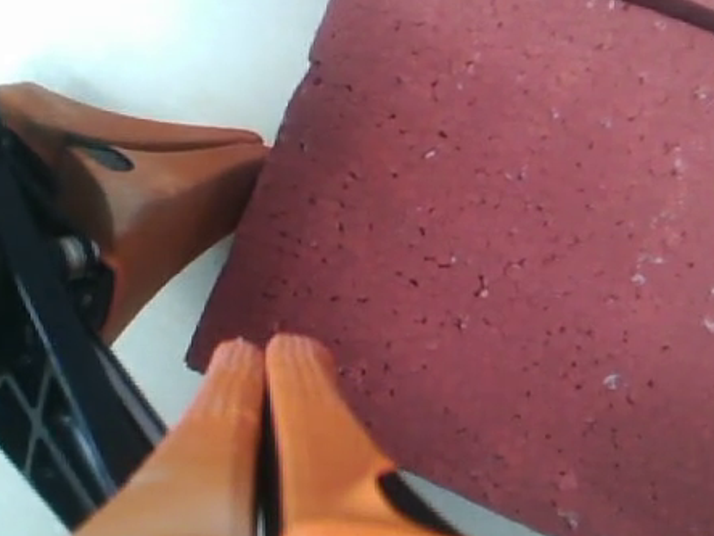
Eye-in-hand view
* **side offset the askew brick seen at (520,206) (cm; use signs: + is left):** -5.9
